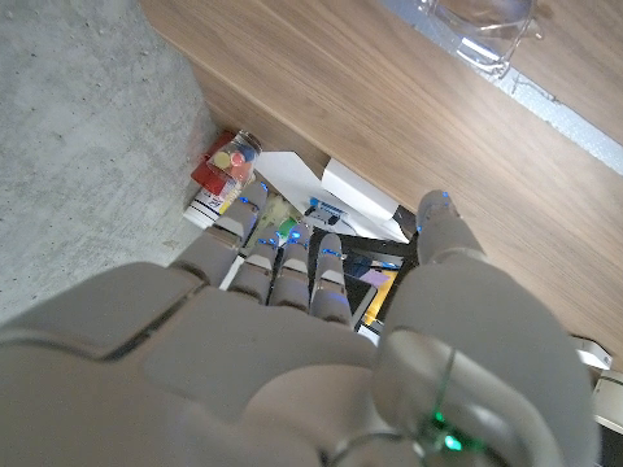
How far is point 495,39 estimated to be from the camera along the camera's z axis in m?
0.184

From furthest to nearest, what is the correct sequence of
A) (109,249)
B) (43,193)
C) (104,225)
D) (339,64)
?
1. (109,249)
2. (104,225)
3. (43,193)
4. (339,64)

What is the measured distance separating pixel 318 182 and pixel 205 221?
0.375 m

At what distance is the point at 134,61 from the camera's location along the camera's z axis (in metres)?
0.470

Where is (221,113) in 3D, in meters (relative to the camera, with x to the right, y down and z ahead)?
(-0.196, -0.247, 0.678)

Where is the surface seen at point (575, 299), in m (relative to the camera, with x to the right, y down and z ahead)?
(0.385, 0.088, 0.373)

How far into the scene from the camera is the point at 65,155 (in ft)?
1.512

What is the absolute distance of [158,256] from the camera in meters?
0.902

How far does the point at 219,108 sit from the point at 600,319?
2.546ft

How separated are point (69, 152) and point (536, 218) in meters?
0.626

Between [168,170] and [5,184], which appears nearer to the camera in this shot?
[5,184]

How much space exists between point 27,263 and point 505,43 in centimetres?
68.3

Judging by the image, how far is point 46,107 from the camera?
0.402 m

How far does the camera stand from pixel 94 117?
0.468 meters

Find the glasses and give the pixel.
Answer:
(475, 20)

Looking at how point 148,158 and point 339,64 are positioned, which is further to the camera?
point 148,158

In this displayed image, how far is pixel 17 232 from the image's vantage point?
1.533ft

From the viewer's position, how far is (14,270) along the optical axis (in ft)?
1.639
